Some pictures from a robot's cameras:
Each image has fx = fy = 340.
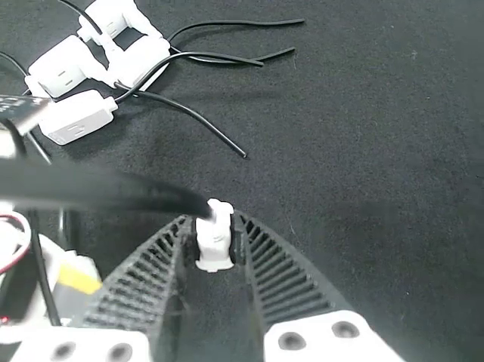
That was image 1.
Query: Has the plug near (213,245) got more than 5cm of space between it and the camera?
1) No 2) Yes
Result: 2
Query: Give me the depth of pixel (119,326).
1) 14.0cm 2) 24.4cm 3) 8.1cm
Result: 3
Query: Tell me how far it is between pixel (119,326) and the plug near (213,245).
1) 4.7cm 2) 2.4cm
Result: 1
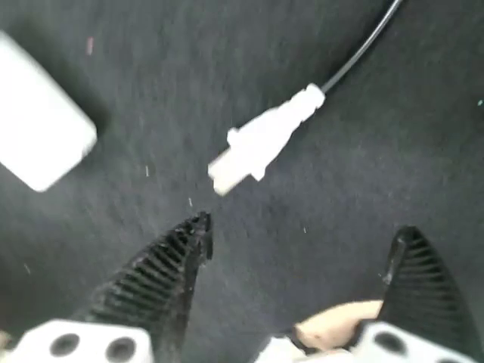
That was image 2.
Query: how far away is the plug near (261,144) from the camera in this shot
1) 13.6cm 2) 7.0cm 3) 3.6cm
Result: 1
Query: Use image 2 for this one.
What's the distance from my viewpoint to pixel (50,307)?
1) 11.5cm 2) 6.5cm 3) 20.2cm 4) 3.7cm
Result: 3
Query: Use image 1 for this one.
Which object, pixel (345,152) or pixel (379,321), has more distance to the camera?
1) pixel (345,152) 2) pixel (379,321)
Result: 1
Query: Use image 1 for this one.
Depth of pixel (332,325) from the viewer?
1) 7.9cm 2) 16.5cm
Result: 1
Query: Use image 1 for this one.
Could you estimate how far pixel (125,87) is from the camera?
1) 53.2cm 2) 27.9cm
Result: 2
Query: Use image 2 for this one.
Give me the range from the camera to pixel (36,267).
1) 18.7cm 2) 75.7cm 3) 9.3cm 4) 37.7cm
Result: 1
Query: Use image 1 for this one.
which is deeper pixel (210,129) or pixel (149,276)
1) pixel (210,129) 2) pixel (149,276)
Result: 1
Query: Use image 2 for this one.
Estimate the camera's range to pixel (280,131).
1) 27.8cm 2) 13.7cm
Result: 2
